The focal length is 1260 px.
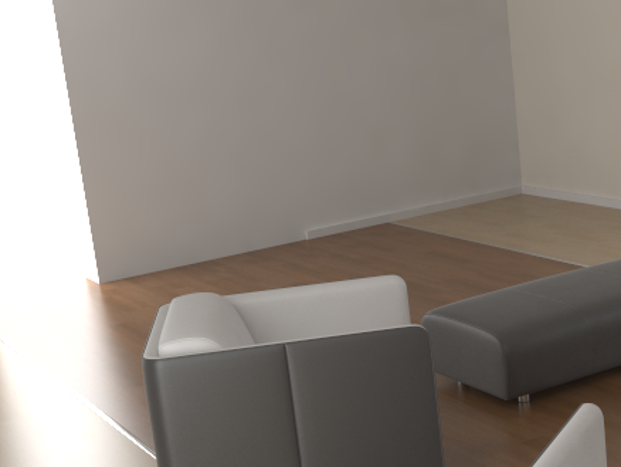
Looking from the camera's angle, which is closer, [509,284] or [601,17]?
[509,284]

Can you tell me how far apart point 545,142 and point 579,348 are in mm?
4536

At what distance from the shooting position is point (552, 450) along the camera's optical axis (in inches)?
110

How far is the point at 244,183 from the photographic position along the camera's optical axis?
28.5 ft

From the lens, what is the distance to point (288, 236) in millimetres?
8890

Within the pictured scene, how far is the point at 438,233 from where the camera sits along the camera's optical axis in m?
8.60

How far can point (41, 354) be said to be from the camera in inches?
267

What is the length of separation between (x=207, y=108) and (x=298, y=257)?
116 centimetres

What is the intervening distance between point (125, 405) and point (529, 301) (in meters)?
1.87

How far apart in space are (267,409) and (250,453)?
16 cm

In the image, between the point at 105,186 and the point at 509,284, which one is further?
the point at 105,186

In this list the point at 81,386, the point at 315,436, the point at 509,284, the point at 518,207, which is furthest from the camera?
the point at 518,207

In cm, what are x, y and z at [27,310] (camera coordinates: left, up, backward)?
(170, -47, -783)

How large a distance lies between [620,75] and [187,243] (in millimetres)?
3143

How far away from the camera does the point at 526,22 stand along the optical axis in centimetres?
930

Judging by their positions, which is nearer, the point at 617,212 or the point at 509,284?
the point at 509,284

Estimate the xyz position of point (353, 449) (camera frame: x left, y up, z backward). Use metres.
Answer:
(-0.14, -0.69, -4.04)

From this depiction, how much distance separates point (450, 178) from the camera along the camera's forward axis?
9440 mm

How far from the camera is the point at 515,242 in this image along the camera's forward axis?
8.05 meters

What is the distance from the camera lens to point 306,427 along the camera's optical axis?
402 cm

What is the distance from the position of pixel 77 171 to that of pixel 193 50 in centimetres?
109

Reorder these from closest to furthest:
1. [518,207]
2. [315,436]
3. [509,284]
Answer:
[315,436] < [509,284] < [518,207]

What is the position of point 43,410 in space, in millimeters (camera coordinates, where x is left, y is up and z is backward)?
(1194, -801, -5802)
